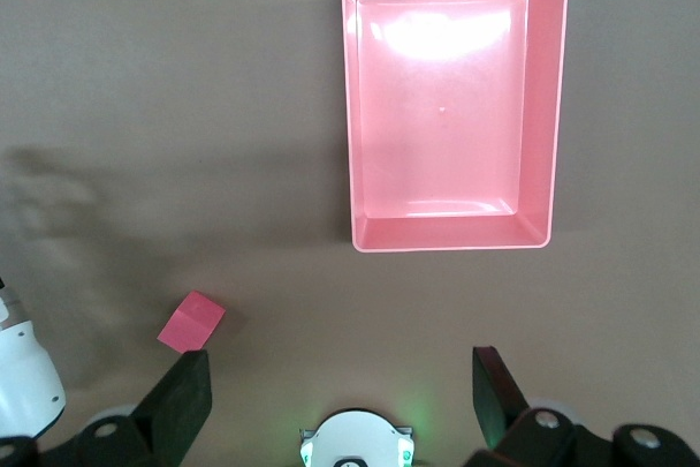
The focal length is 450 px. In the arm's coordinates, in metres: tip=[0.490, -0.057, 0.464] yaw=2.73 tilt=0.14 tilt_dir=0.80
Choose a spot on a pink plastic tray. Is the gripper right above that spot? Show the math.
Pink plastic tray: pixel (554, 95)
Where the gripper would land: (376, 151)
Offset right in the picture: about 0.208 m
Offset up in the picture: about 0.078 m
Picture right, in the arm's axes = (cos(yaw), sin(yaw)) = (cos(2.73), sin(2.73)) = (-0.916, 0.400)
Picture up, in the arm's axes = (-sin(yaw), cos(yaw)) = (-0.400, -0.916)
Move = offset right * picture right + offset up * picture up = 0.208 * (-0.916, 0.400) + 0.078 * (-0.400, -0.916) = (-0.222, 0.012) m
Target = tip + move = (0.490, -0.057) + (-0.222, 0.012) = (0.268, -0.045) m
Length of the move = sqrt((-0.222)^2 + 0.012^2) = 0.222 m
Lined up (within 0.02 m)? 0.222 >= 0.02, so no
